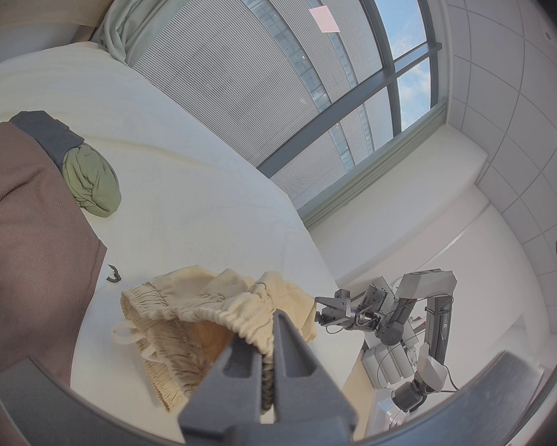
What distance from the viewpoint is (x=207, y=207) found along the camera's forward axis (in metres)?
0.46

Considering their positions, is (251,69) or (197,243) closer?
(197,243)

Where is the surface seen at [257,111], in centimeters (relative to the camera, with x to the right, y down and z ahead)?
(-14.7, -84.8, 116.4)

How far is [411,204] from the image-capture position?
1.81 meters

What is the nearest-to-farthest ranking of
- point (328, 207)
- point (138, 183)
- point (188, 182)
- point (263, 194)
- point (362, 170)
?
point (138, 183), point (188, 182), point (263, 194), point (362, 170), point (328, 207)

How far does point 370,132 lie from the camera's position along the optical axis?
164.2 centimetres

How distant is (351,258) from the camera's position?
2.01 metres

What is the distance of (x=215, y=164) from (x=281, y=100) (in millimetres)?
893

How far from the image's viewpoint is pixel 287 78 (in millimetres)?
1031

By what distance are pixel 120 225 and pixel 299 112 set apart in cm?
149.7

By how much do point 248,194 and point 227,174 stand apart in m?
0.14

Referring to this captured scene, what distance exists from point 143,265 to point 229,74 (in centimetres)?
122.7

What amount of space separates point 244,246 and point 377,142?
2.08m

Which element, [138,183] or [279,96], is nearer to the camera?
[138,183]

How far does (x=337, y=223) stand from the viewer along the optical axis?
219.1 cm

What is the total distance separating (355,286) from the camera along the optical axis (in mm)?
2358

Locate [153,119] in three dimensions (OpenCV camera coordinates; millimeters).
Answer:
(-436, -371, 458)

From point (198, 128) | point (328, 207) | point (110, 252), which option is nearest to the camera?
point (110, 252)

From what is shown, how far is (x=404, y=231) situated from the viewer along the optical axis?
1794 millimetres

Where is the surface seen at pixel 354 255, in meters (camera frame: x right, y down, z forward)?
(0.923, 0.391, 2.000)

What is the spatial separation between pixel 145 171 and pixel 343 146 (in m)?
1.78

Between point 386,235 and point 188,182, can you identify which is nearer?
point 188,182

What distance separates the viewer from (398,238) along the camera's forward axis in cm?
181.0
